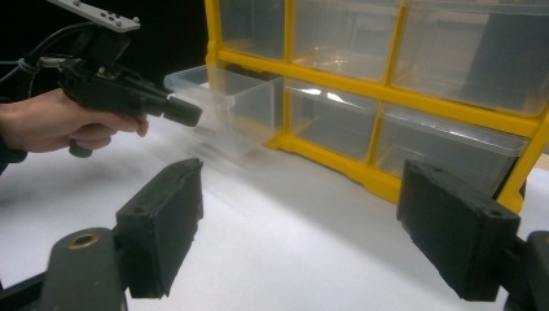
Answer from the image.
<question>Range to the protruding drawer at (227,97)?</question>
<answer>29.1 cm.</answer>
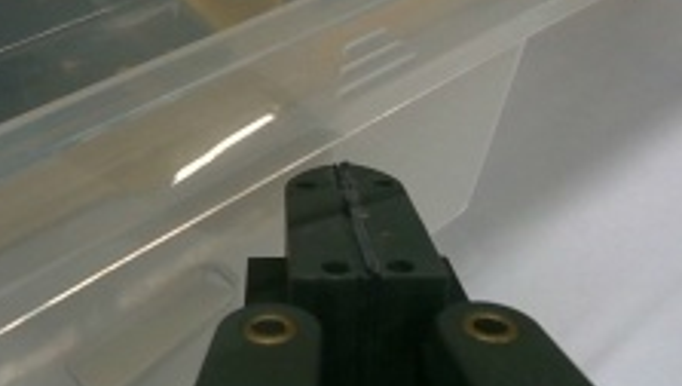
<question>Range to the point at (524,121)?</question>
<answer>23.1 cm.</answer>
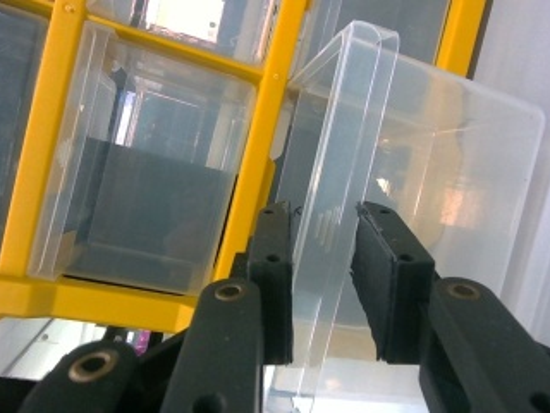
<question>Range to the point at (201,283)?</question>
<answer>19.4 cm.</answer>
